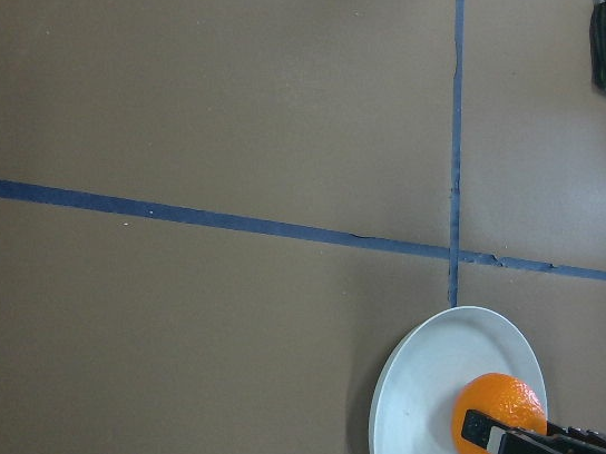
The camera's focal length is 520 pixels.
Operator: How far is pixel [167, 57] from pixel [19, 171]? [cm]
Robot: 11.7
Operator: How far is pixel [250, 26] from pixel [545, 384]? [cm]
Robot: 41.6
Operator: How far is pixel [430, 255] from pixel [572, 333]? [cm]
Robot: 19.8
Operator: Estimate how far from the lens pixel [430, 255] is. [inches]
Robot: 17.2
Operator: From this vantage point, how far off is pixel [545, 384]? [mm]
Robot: 488
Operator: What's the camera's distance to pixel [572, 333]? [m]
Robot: 0.512
